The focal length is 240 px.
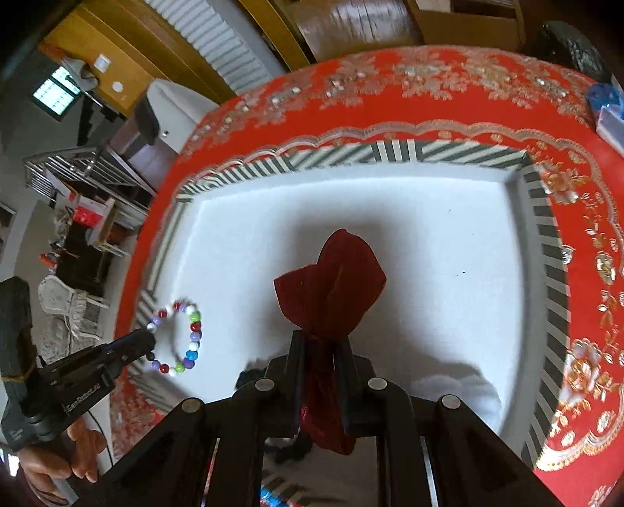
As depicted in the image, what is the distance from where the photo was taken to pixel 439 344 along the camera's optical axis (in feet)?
0.399

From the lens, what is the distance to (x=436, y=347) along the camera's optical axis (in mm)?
122

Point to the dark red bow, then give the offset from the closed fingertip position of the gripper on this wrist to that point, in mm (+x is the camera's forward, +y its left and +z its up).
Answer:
(330, 289), offset (-18, -6, 31)

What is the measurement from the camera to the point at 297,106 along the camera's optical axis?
0.873ft

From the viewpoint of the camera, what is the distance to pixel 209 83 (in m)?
0.681

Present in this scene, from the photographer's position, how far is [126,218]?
79.67 inches

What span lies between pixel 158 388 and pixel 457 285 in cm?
28.2

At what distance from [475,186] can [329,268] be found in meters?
0.127

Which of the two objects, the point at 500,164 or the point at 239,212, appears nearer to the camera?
the point at 500,164

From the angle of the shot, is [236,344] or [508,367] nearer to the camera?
[508,367]

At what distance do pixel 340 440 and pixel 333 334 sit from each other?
0.166ft

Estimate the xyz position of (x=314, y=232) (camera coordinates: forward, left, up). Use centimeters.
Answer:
(18.0, 0.0, 3.4)

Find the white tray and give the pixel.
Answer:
(544, 242)

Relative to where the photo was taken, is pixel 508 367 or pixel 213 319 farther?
pixel 213 319

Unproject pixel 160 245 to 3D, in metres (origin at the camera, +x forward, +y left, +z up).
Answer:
(0.224, 0.169, 0.034)

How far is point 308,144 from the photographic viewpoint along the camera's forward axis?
0.737ft

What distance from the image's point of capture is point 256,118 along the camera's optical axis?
0.301m

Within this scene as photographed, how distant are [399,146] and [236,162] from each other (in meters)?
0.217

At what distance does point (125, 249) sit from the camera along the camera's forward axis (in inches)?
87.09
